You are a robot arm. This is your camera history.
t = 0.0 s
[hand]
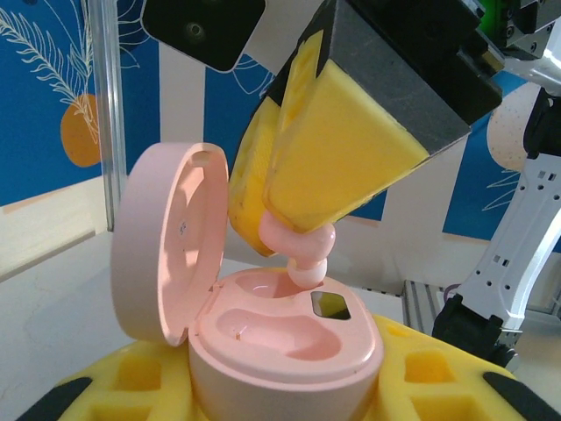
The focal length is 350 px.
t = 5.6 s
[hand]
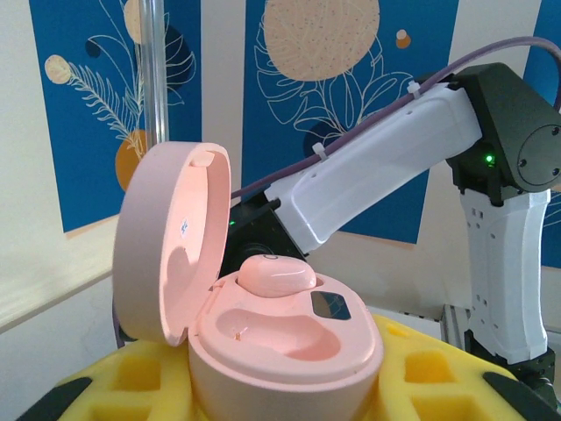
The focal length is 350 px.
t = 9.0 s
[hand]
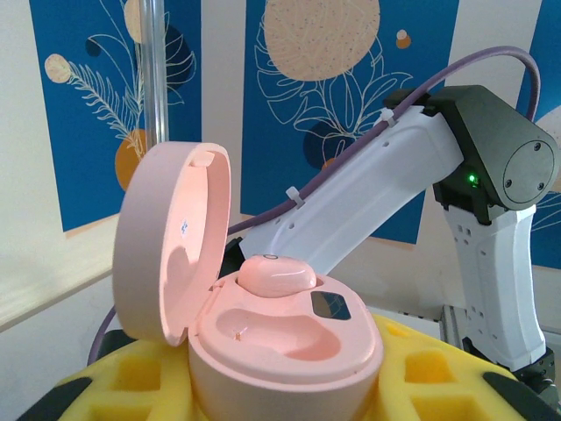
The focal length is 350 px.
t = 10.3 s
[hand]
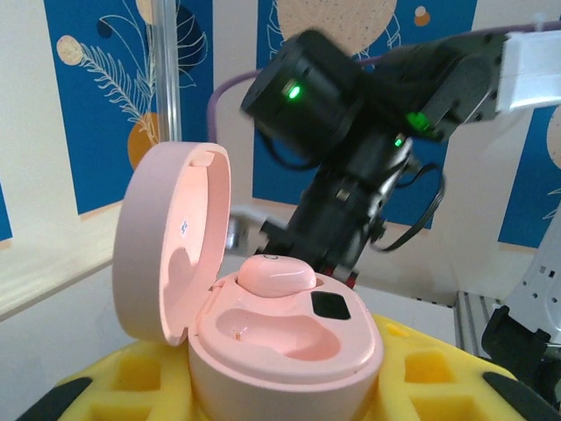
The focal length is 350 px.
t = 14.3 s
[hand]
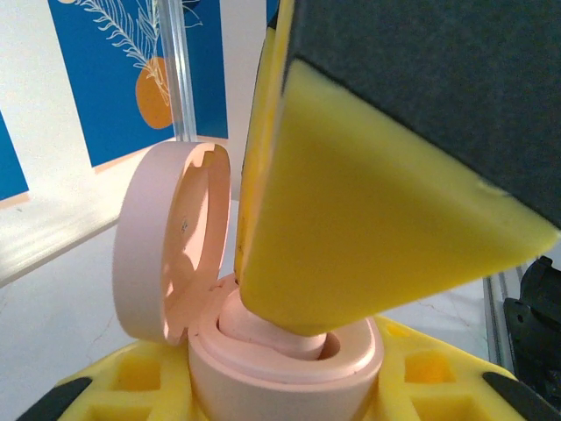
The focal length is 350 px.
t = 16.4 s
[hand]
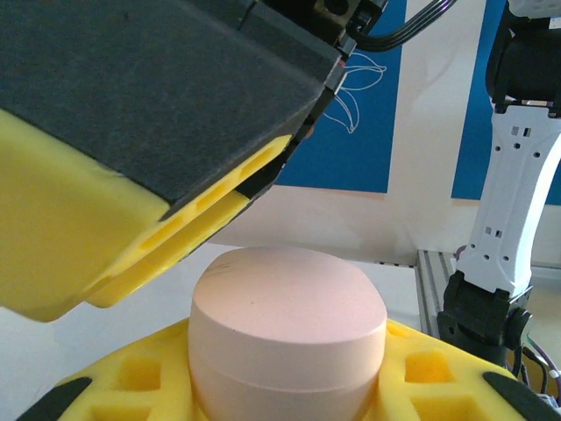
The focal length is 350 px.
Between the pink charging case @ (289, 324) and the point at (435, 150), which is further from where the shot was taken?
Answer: The point at (435, 150)
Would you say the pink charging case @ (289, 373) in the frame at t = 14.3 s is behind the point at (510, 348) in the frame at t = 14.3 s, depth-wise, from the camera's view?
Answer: No
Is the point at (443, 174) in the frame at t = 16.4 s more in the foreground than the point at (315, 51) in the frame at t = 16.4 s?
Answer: No
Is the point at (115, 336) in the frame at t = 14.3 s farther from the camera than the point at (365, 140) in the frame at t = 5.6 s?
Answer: Yes
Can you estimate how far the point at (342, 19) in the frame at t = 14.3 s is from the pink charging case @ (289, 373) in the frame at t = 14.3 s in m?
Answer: Approx. 0.051 metres
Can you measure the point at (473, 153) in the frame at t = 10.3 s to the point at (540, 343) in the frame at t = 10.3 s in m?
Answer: Approx. 0.390 metres
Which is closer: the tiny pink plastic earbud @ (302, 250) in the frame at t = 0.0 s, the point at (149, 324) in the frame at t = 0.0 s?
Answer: The point at (149, 324) in the frame at t = 0.0 s
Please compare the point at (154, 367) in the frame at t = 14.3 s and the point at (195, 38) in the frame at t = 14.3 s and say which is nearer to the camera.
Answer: The point at (154, 367) in the frame at t = 14.3 s
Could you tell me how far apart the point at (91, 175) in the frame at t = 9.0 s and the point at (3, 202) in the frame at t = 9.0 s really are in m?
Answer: Approx. 0.177 metres
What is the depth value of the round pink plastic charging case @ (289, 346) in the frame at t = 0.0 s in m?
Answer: Approx. 0.075 metres
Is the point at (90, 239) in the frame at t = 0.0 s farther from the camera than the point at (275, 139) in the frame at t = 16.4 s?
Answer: Yes
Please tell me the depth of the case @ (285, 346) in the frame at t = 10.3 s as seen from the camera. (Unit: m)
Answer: Approx. 0.067 metres
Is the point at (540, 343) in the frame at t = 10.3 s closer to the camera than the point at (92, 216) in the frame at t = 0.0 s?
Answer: Yes
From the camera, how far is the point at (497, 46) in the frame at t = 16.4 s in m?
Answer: Approx. 0.328 metres
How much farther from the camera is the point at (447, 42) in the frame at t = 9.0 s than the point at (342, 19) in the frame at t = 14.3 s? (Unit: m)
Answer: 0.591 metres
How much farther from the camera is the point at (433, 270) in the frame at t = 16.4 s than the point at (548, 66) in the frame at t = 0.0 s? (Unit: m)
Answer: 0.402 metres
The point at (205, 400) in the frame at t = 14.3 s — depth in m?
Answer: Approx. 0.061 metres
